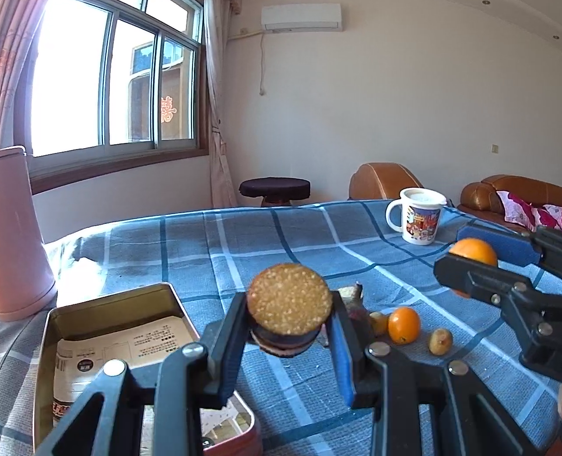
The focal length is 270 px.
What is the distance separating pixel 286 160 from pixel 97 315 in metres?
2.472

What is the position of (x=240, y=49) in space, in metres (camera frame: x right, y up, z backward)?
(-0.422, 1.825, -2.277)

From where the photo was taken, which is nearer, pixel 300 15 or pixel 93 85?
pixel 93 85

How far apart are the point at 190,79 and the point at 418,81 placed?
6.983ft

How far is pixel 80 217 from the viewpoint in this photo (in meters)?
1.025

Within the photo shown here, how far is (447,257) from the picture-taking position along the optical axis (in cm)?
11.3

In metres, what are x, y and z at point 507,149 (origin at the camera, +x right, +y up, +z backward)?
(2.429, 0.860, -2.024)

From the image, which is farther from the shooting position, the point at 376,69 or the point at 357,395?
the point at 376,69

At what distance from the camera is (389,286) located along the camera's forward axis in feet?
1.127

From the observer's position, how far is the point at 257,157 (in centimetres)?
260.1

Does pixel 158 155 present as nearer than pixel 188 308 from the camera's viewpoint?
No

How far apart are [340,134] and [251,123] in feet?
2.873

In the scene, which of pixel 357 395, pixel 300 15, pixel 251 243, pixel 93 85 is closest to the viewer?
pixel 357 395

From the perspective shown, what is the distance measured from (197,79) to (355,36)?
156.2 centimetres

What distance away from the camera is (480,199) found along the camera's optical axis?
198.0cm

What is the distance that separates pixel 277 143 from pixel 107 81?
171.6 centimetres

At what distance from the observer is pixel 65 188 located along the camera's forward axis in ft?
3.007

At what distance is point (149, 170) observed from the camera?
5.156 ft

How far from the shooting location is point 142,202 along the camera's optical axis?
152.0 centimetres

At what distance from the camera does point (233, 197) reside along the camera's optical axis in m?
2.565

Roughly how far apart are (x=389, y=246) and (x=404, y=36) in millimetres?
2617

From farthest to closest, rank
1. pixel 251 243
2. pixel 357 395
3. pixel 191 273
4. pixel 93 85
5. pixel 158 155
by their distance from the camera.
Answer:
pixel 158 155
pixel 93 85
pixel 251 243
pixel 191 273
pixel 357 395

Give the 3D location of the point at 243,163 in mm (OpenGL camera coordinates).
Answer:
(-379, 649, -2637)
